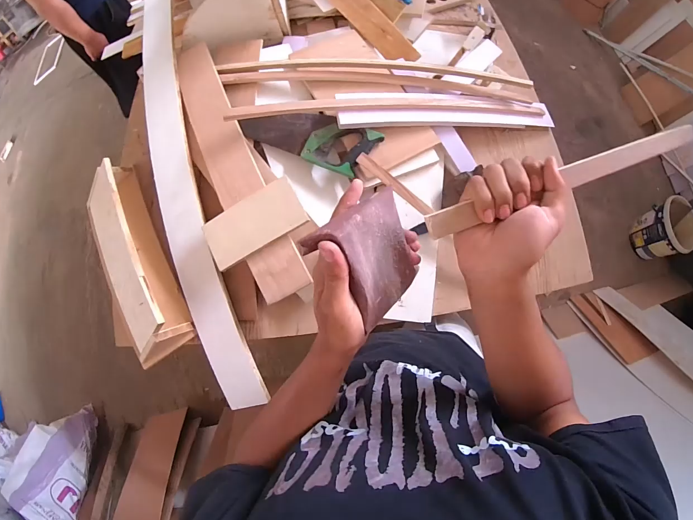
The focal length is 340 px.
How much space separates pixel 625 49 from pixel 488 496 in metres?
2.810

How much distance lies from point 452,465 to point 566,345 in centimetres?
121.2

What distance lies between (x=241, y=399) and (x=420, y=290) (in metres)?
0.450

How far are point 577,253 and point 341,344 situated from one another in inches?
27.96

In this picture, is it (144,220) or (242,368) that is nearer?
(242,368)

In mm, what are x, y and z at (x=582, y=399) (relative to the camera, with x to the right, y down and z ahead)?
(719, 452, 816)

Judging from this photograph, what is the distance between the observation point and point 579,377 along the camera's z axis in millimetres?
918

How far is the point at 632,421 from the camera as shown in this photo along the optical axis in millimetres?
236

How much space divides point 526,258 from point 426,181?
51.1 cm

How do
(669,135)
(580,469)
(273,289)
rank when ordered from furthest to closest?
(273,289), (669,135), (580,469)

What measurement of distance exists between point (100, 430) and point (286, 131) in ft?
5.545

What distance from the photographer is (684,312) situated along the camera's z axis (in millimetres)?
1110

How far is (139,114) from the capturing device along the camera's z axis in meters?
0.792

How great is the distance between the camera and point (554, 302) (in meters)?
1.462

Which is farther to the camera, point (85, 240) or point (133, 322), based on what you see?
point (85, 240)

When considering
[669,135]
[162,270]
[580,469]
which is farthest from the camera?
[162,270]

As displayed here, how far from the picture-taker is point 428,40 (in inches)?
31.17

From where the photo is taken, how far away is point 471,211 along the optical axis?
0.285 m

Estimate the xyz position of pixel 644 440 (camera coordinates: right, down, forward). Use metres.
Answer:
(0.297, 0.194, 0.211)

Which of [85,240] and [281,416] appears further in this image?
[85,240]

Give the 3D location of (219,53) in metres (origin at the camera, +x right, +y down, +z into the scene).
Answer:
(-0.347, -0.530, 0.733)

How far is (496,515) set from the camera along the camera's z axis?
0.169 metres

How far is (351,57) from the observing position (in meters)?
0.702
